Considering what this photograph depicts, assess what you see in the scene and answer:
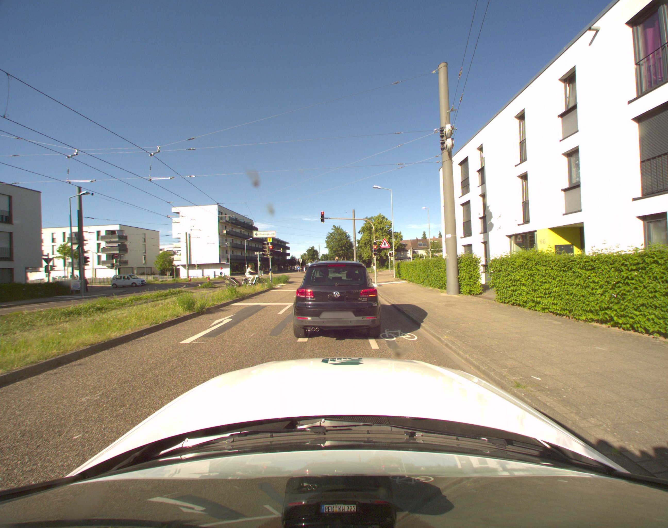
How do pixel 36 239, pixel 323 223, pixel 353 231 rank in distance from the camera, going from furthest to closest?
pixel 353 231 → pixel 36 239 → pixel 323 223

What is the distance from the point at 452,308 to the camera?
7614 mm

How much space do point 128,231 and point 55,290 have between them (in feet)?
171

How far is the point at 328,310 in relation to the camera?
4692mm

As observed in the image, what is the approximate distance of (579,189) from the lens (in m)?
9.03

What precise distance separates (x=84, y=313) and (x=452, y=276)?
1453cm

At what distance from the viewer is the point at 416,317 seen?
6.76m

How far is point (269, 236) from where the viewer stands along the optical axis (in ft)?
64.4

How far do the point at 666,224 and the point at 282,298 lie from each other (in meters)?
12.7

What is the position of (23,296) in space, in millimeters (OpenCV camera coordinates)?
(-22133, 2320, 17550)

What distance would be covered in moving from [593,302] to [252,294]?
41.1ft

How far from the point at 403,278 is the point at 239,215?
59.1 meters

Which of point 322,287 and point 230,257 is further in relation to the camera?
point 230,257

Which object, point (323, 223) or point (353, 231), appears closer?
point (323, 223)

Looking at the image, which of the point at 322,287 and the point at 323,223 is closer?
the point at 322,287

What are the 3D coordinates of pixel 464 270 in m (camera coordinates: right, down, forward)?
(5.29, 0.32, 10.48)

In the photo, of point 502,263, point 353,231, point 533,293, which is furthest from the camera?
point 353,231

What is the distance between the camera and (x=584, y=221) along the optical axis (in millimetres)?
8829

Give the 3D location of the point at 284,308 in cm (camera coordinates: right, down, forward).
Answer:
(-193, 163, 898)

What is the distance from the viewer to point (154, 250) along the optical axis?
6952 centimetres

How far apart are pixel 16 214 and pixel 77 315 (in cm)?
2110

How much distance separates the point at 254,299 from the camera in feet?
37.9

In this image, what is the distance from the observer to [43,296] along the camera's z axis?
62.7 ft
